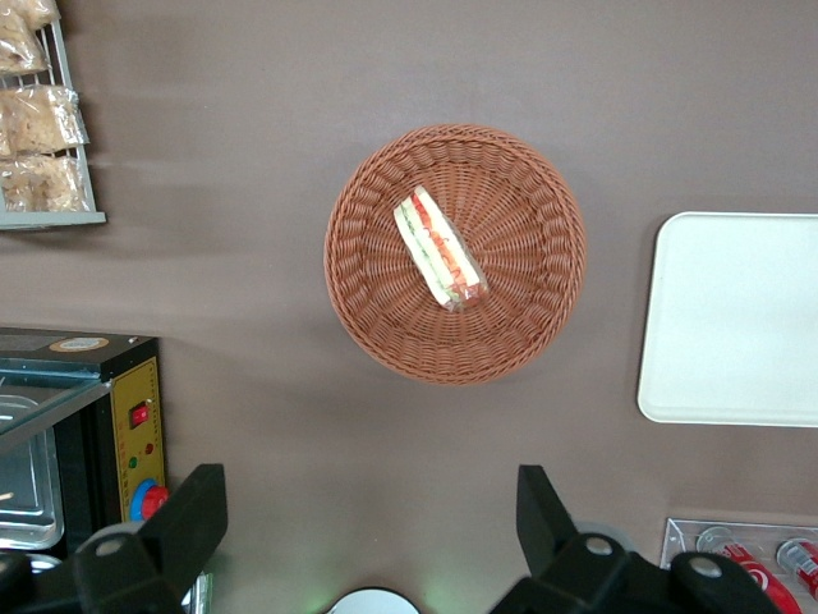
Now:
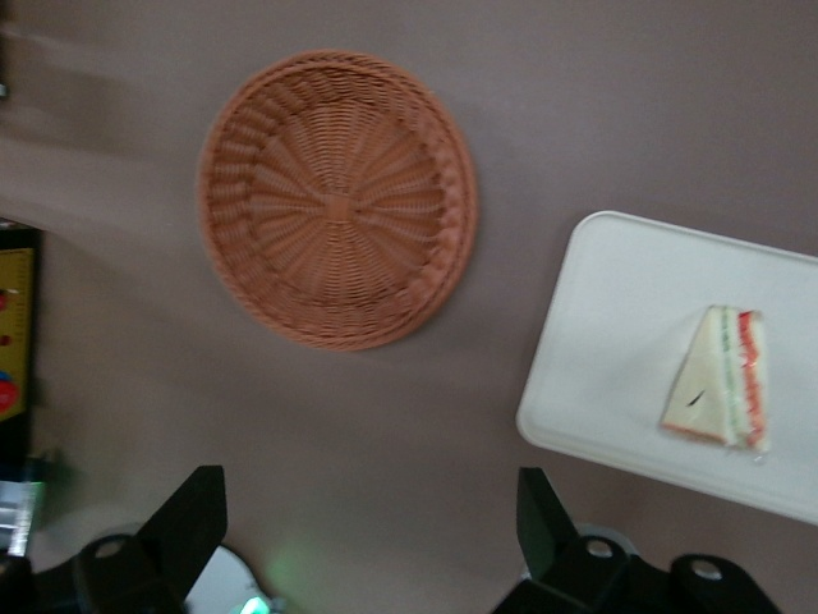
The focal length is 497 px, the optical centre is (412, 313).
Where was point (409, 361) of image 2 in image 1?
[532, 377]
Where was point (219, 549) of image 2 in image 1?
[381, 591]
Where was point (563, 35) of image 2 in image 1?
[618, 73]
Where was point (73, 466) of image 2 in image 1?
[220, 552]
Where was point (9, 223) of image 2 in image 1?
[133, 338]
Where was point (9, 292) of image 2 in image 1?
[147, 402]
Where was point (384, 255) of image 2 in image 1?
[497, 290]
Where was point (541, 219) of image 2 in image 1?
[627, 230]
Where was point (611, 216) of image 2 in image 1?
[688, 216]
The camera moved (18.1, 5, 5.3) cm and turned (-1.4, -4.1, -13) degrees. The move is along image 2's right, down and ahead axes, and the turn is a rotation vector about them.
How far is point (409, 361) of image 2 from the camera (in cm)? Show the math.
Match in image 1: (532, 377)
Lens distortion: small
Corrected for the turn = (532, 377) rotated by (1.4, 4.1, 13) degrees = (553, 396)
Parallax in x = 553 − 409 = 144 px
Pixels from centre = 553 − 412 = 141 px
Depth = (focal length × move right − pixels from centre × move ahead) / parallax = (497 × 18.1 − 141 × 5.3) / 144 = (8995.7 − 747.3) / 144 = 8248.4 / 144 = 57.3 cm
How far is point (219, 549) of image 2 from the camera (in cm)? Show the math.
Match in image 1: (381, 591)
Lens distortion: small
Corrected for the turn = (381, 591) rotated by (1.4, 4.1, 13) degrees = (357, 564)
Parallax in x = 357 − 219 = 138 px
Pixels from centre = 357 − 412 = -55 px
Depth = (focal length × move right − pixels from centre × move ahead) / parallax = (497 × 18.1 − (-55) × 5.3) / 138 = (8995.7 − (-291.5)) / 138 = 9287.2 / 138 = 67.3 cm
